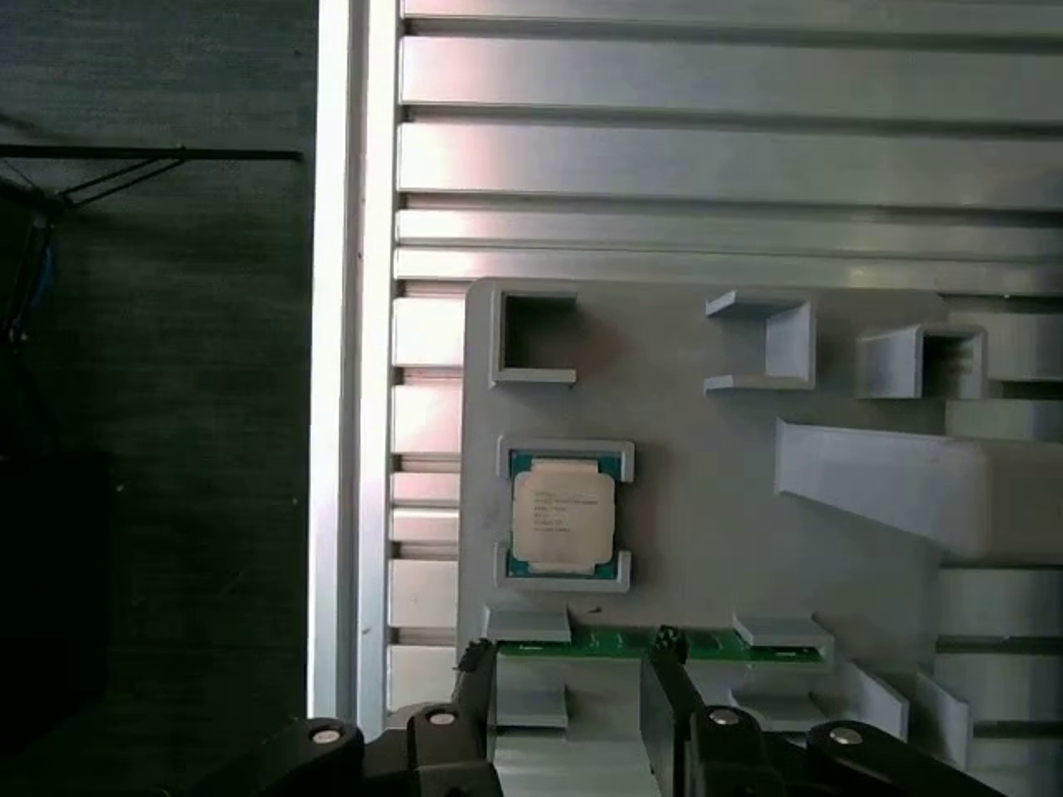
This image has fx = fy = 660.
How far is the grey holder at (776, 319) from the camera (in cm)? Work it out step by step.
Physical size ≈ 3.8 cm
Edge pixels: (759, 291), (759, 389)
Size in pixels = 389 - 291 = 98 px
Distance = focal length * physical size / size in pixels = 660 * 3.8 / 98 = 25.6 cm
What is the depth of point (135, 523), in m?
1.13
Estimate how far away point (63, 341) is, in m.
1.14
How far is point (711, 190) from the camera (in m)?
0.30
